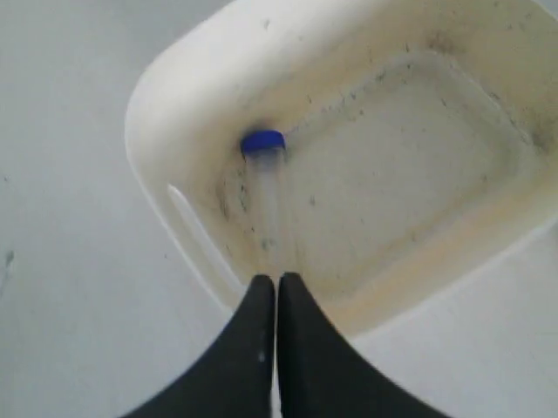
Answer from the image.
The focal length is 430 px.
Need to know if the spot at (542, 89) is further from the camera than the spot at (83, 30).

No

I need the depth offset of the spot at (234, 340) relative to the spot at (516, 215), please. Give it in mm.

-225 mm

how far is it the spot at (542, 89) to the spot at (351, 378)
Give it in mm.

291 mm

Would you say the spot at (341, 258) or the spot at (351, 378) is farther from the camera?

The spot at (341, 258)

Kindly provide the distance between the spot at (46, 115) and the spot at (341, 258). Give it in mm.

305 mm

